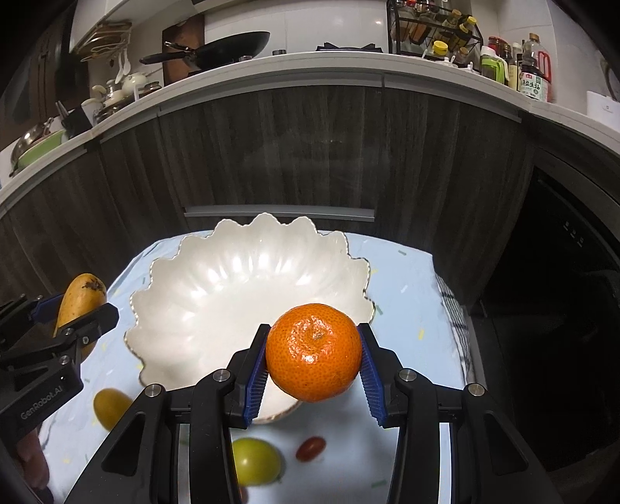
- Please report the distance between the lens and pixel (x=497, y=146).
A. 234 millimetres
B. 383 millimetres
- B
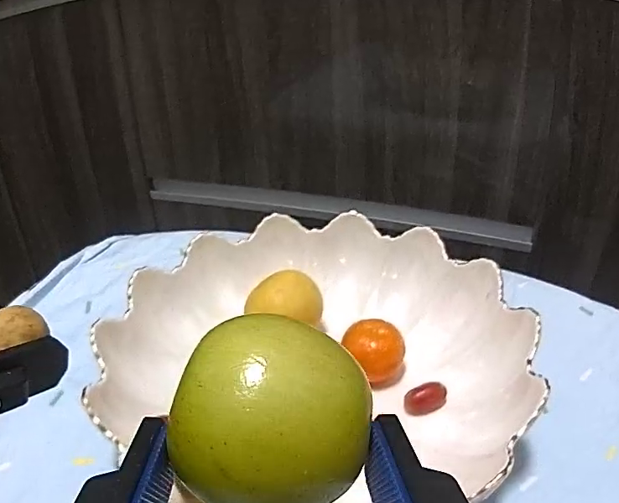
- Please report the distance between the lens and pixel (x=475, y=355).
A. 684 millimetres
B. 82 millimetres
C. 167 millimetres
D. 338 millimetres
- D
